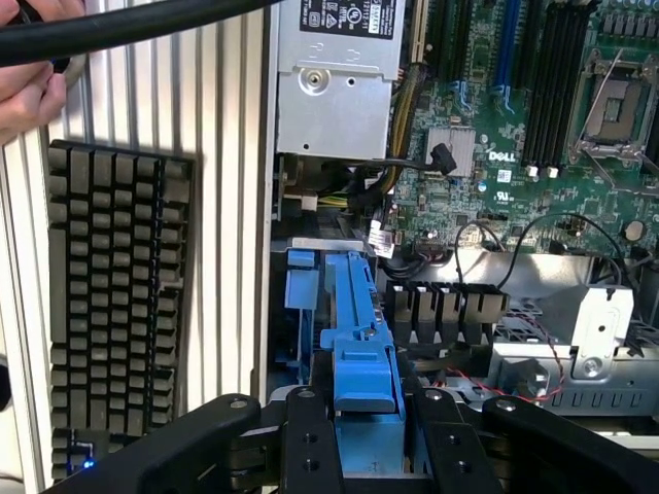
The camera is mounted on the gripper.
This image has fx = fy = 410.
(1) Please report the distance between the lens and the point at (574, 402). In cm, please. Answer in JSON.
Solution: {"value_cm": 36.3}
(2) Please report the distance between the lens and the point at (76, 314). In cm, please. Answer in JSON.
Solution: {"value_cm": 38.7}
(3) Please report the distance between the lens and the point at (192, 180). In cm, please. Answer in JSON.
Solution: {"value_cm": 37.8}
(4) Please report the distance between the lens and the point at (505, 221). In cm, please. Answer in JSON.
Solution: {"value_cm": 40.5}
